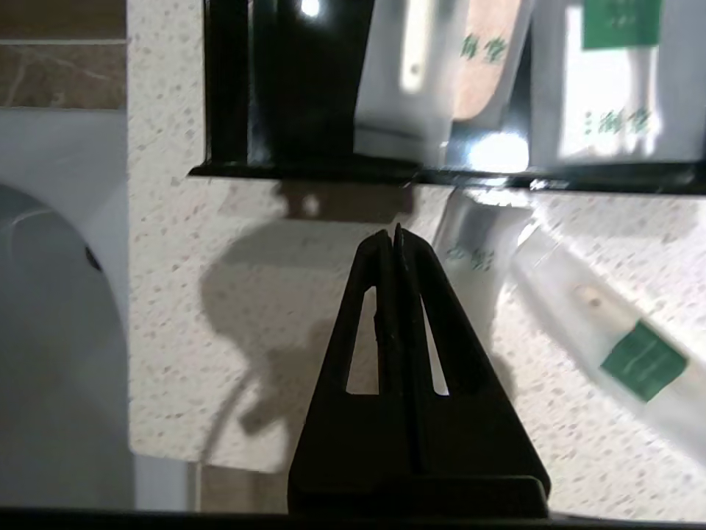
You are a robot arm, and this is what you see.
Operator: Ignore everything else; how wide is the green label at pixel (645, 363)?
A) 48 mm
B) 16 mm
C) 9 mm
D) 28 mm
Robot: D) 28 mm
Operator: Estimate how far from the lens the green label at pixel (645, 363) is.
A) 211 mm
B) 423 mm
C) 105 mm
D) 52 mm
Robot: A) 211 mm
